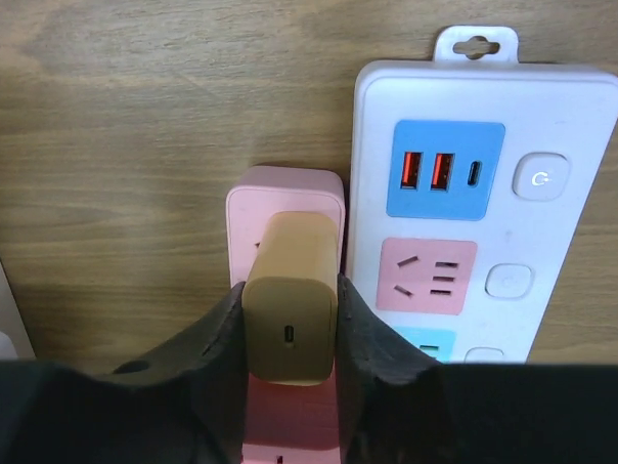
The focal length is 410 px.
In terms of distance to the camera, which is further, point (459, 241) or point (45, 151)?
point (45, 151)

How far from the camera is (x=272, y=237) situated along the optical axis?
0.429ft

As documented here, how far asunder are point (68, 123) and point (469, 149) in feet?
0.513

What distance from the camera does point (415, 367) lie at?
0.035m

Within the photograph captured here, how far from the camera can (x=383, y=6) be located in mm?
133

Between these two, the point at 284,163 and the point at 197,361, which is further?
the point at 284,163

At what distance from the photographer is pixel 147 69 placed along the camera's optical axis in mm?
152

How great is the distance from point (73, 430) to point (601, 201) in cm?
18.2

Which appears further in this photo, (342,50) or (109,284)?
(109,284)

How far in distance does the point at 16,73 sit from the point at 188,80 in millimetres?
71

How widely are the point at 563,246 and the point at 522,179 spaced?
0.029m

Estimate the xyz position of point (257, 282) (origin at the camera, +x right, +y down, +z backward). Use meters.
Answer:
(-0.014, 0.014, -0.110)

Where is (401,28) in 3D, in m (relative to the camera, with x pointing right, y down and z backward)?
(0.031, -0.068, -0.135)

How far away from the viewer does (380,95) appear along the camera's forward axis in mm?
119

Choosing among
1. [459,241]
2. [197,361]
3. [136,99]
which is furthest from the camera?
[136,99]

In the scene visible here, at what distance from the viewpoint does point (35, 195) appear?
185mm

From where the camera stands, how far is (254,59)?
146 mm

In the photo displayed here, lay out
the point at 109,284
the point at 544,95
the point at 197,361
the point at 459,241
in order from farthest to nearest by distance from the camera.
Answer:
the point at 109,284, the point at 459,241, the point at 544,95, the point at 197,361

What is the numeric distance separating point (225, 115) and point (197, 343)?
3.89 inches

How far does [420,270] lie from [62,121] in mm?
156

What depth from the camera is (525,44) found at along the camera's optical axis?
13.3 centimetres

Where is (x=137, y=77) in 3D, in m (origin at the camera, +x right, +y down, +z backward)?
(-0.066, -0.059, -0.154)

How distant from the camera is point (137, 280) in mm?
203
